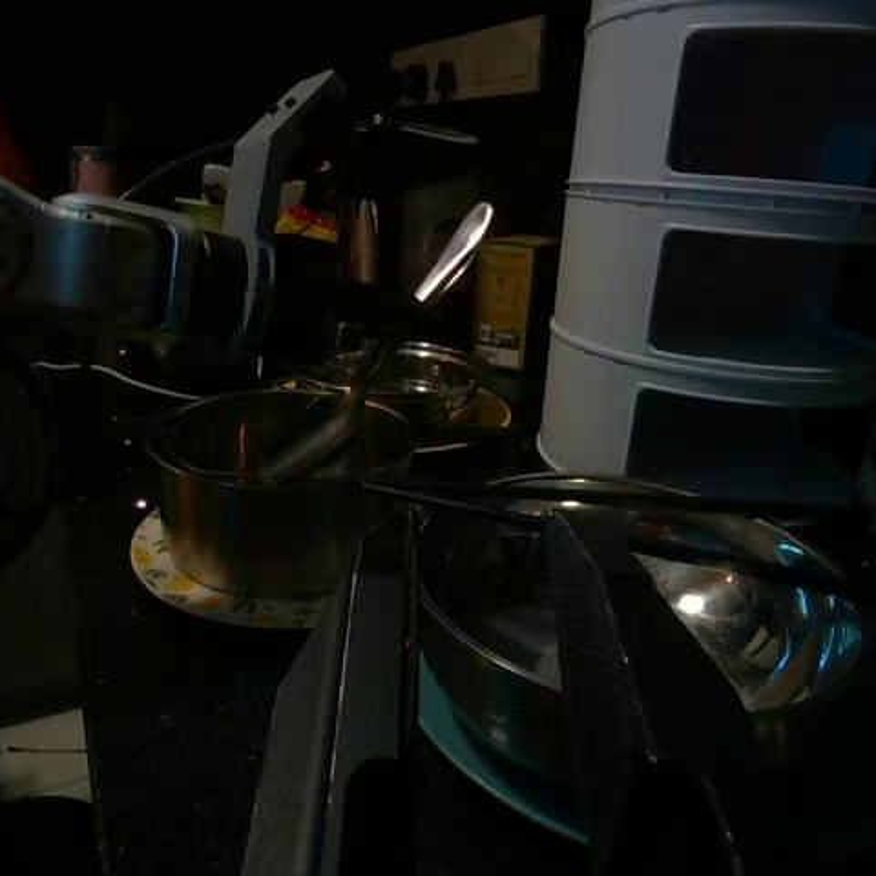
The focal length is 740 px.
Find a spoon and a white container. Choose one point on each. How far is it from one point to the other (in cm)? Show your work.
Spoon: pixel (320, 433), depth ~ 42.0 cm
White container: pixel (628, 305), depth ~ 47.3 cm
Gap in the image plane ~ 20.8 cm
Depth gap = 47.3 - 42.0 = 5.3 cm
Total distance = sqrt(gap in the image plane**2 + depth gap**2) = sqrt(20.8**2 + 5.3**2) = 21.5 cm
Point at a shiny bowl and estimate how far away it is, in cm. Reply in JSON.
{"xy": [437, 402], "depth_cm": 59.4}
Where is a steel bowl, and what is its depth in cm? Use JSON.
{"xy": [250, 539], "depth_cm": 36.9}
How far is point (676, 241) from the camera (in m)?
0.452
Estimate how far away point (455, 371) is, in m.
0.672
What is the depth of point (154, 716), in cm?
30.8
